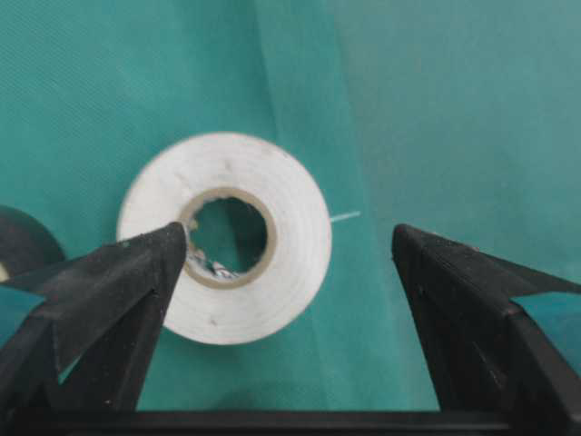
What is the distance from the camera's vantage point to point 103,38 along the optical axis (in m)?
0.231

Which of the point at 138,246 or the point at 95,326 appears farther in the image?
the point at 138,246

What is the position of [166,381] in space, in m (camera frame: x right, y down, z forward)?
(-0.045, 0.066, 0.228)

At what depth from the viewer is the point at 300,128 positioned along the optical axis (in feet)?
0.754

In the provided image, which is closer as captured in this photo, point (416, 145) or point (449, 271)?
point (449, 271)

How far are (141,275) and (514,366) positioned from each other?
7.2 centimetres

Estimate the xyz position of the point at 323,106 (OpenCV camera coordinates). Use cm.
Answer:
(1.7, -4.3, 23.0)

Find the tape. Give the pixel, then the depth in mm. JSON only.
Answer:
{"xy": [295, 228], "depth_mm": 208}

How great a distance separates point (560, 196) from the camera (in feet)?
0.773

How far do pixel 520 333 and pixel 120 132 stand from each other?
18.5cm

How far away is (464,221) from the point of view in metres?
0.234

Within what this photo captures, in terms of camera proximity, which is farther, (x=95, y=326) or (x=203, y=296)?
(x=203, y=296)

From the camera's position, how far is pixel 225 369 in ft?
0.748

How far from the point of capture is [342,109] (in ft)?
0.756

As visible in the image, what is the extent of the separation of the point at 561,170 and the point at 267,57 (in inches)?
5.05

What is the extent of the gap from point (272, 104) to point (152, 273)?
12.1cm

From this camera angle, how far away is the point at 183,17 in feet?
0.756

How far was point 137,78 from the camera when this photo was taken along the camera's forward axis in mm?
230
